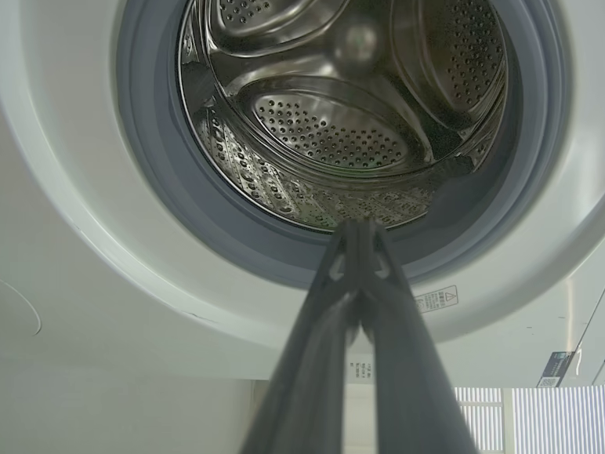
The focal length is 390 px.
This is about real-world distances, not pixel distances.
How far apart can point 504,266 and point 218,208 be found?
279mm

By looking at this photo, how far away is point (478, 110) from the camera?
591 millimetres

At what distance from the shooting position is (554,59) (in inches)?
9.17

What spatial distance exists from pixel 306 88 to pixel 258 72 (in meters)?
0.08

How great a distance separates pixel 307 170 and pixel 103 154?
1.429 ft

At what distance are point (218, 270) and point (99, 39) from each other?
22.2cm

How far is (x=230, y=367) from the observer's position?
0.47 m

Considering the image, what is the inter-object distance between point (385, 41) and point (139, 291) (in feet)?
1.60

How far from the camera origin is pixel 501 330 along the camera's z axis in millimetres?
368

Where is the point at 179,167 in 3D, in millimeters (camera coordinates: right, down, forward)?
(-107, -53, 361)

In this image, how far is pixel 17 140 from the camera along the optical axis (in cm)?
33.8

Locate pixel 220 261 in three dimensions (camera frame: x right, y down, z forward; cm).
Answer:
(-8.0, 3.4, 40.5)

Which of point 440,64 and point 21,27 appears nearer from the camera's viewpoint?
point 21,27

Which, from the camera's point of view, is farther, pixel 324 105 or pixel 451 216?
pixel 324 105

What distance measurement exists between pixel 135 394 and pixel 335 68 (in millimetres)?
781

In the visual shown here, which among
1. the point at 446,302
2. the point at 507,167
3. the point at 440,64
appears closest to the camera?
the point at 507,167

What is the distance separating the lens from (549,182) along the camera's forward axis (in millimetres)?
288

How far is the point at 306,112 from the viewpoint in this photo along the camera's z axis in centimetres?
69.1

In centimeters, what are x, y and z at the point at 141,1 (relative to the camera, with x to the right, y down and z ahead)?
(-10.9, -15.4, 27.3)

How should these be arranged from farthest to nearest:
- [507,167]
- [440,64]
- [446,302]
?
[440,64] > [446,302] > [507,167]

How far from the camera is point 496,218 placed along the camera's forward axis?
0.31 meters

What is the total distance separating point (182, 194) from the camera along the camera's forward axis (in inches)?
14.30

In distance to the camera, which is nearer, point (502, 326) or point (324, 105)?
point (502, 326)
